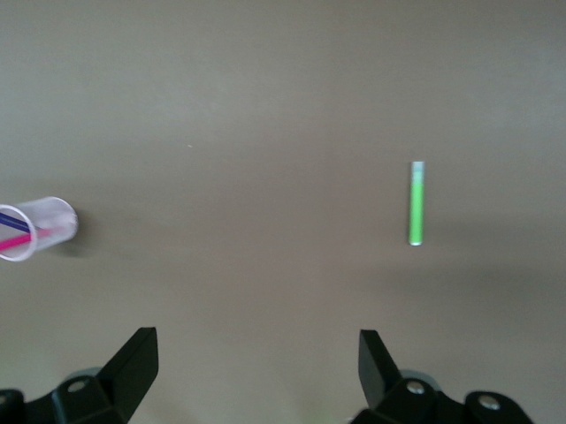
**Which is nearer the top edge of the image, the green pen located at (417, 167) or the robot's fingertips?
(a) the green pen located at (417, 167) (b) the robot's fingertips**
a

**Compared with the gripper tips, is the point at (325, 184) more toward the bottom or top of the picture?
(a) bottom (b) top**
b

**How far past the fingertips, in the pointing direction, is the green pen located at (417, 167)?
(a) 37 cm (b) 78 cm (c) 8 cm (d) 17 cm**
a

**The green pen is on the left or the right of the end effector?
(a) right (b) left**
a

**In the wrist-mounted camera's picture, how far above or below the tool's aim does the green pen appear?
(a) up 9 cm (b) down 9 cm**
a

